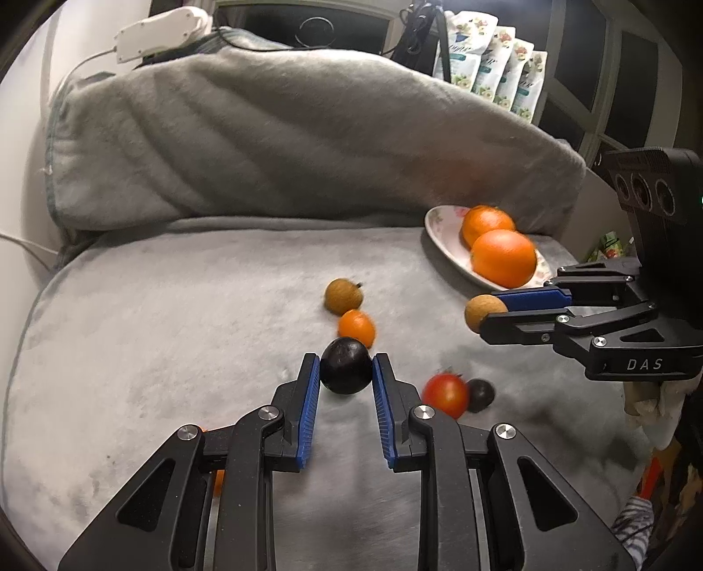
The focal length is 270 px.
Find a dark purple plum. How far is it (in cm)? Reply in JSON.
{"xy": [346, 374], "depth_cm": 11.2}
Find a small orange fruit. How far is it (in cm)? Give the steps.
Location: (357, 327)
Endpoints: (339, 319), (376, 335)
Size in the image = √((376 - 339)² + (335 - 319)²) = 40 px
Physical size ≈ 2.8 cm
Distance = focal length × physical size / size in the image = 270 × 2.8 / 40 = 18.9 cm
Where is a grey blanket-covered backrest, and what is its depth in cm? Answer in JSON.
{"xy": [286, 132], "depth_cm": 21.3}
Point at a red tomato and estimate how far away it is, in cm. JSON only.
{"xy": [446, 394], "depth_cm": 14.7}
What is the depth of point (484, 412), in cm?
16.1
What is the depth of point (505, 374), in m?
0.188
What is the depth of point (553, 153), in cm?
30.2
